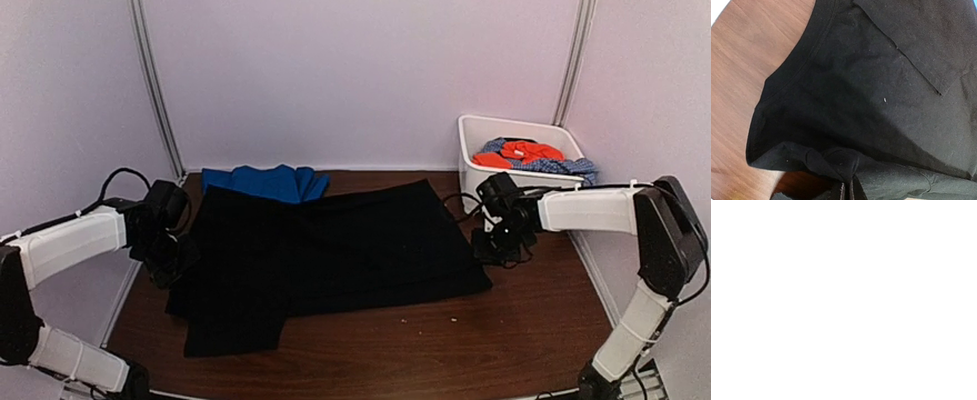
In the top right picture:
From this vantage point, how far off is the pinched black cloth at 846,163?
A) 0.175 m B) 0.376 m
A
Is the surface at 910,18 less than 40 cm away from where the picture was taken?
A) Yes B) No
A
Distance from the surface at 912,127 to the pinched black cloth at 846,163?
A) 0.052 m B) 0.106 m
B
